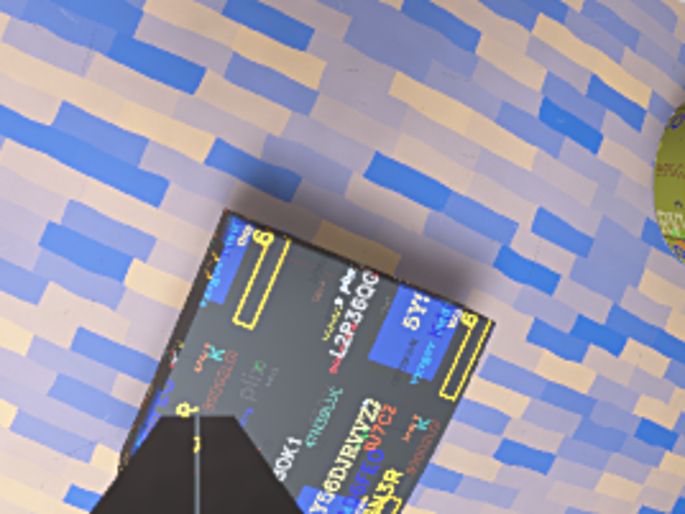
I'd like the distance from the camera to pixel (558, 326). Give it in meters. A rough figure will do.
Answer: 0.29
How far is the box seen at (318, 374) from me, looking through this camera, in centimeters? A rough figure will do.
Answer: 22
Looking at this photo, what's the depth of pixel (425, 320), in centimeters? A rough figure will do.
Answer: 23
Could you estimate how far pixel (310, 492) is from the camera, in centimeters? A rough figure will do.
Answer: 23
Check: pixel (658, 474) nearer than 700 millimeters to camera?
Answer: Yes.
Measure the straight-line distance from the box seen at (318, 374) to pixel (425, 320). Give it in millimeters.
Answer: 42
